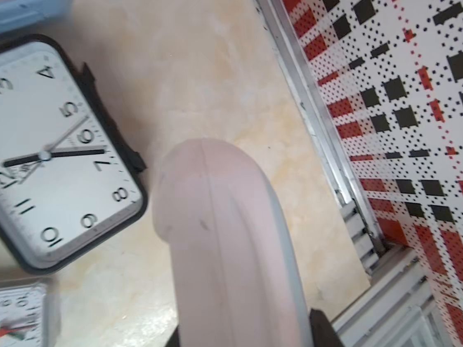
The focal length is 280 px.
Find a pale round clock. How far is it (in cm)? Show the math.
Location: (231, 255)
Edge pixels: (175, 291), (300, 278)
Size in pixels = sqrt((300 - 175)**2 + (291 - 278)**2) = 126 px
Physical size ~ 3.3 cm
Depth = focal length * physical size / size in pixels = 280 * 3.3 / 126 = 7.3 cm
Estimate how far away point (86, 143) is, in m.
0.21
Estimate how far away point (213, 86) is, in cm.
28.5
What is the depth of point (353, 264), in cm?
35.0
